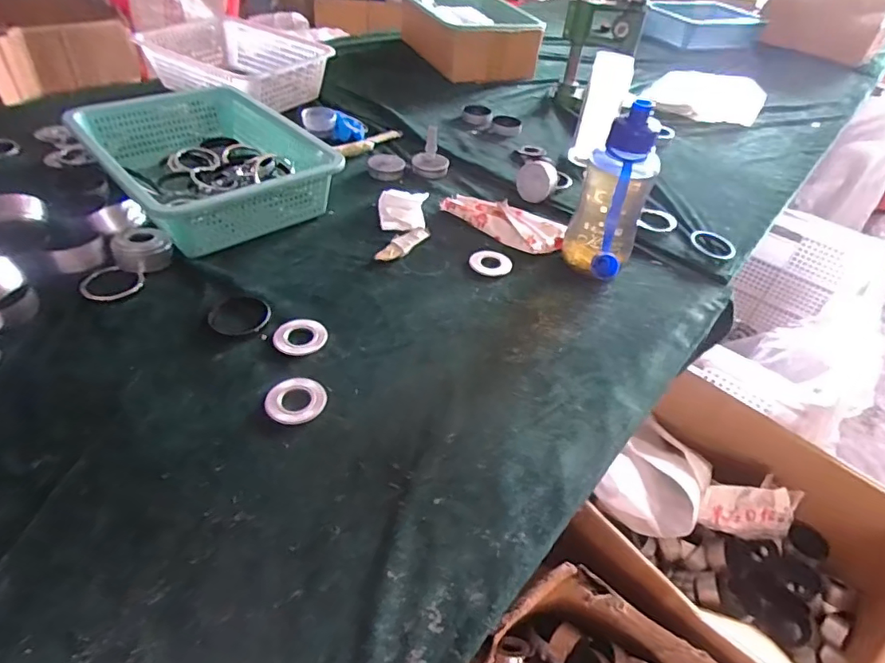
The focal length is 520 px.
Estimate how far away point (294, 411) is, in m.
0.528
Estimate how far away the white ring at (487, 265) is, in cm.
74.1
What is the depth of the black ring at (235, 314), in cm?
61.8
